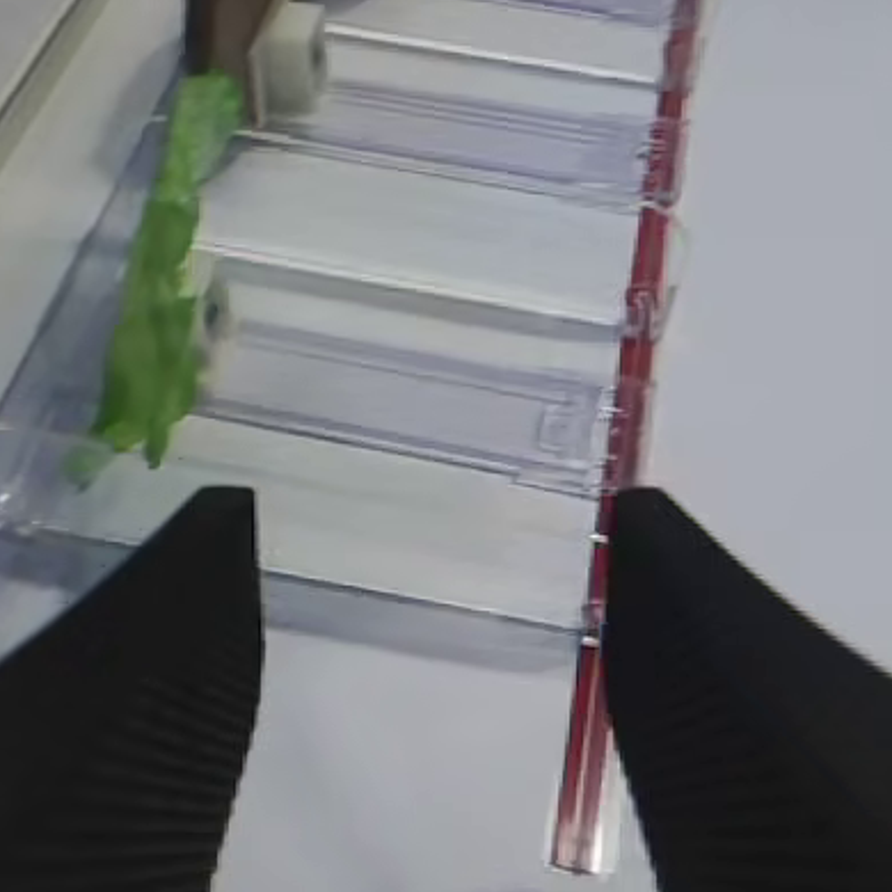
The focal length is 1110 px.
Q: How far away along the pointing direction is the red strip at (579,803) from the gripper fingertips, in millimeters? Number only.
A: 107
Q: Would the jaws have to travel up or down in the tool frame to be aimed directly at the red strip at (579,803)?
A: down
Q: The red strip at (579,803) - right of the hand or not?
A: yes
